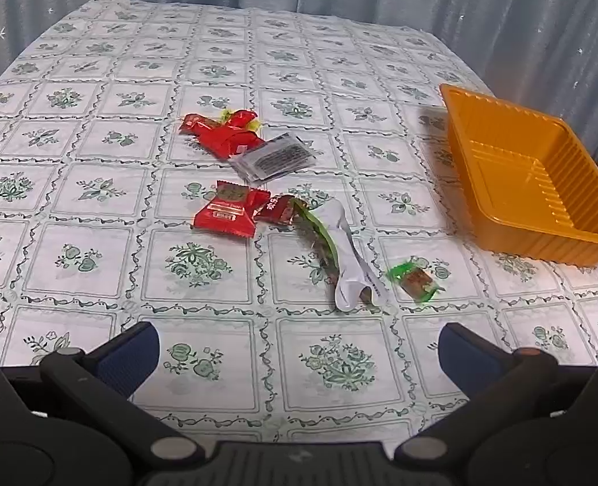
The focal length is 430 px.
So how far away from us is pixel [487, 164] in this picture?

Around 20 inches.

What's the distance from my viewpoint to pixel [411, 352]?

I'd estimate 12 inches.

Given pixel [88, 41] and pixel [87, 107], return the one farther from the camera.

Looks like pixel [88, 41].

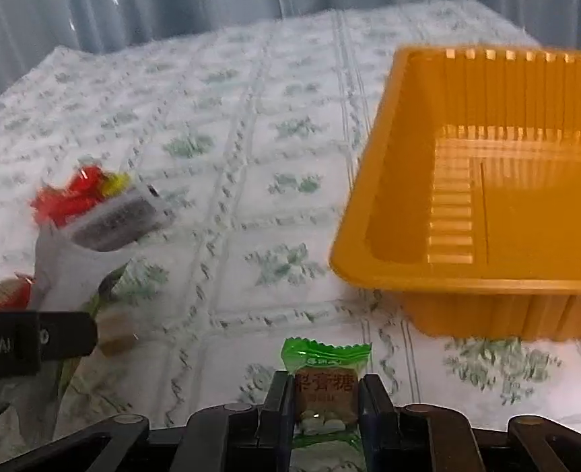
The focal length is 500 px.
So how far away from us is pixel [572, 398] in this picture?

Around 7 inches.

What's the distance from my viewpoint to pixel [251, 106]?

I'd estimate 19 inches.

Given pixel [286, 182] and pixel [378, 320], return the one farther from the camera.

Looks like pixel [286, 182].

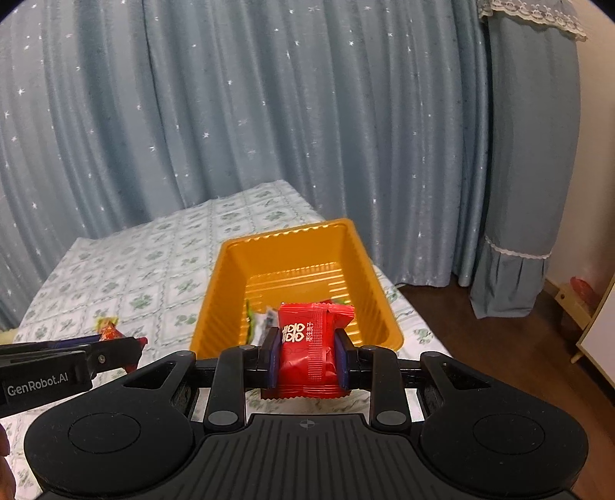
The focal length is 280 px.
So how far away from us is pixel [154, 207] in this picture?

Around 32 inches.

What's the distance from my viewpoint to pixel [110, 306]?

I'd estimate 18 inches.

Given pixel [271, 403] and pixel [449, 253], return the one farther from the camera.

Looks like pixel [449, 253].

